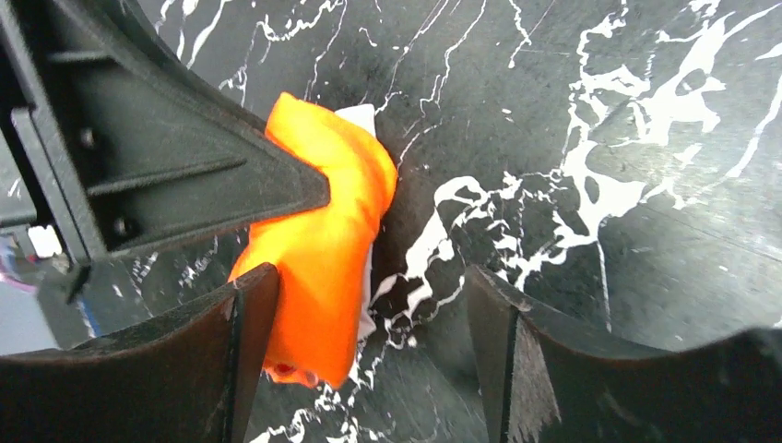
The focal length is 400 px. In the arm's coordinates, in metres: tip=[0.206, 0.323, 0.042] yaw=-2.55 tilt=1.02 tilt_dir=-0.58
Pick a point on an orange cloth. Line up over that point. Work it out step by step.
Orange cloth: pixel (313, 244)
Spot straight below the gripper: (370, 272)
Offset right in the image: about -0.016 m
Offset up in the image: about 0.011 m
Image right, in the arm's axes = (cos(yaw), sin(yaw)) = (cos(-2.55), sin(-2.55)) = (-0.830, -0.558)
Image up, in the arm's axes = (-sin(yaw), cos(yaw)) = (0.558, -0.830)
Move = offset right * image right + offset up * image up = -0.016 * (-0.830, -0.558) + 0.011 * (0.558, -0.830) = (0.019, 0.000) m
New position = tip + move = (0.206, 0.323) + (0.019, 0.000) = (0.225, 0.323) m
Distance to move = sqrt(0.019^2 + 0.000^2) = 0.019 m
Lined up to begin with (within 0.02 m)? 0.019 < 0.02, so yes
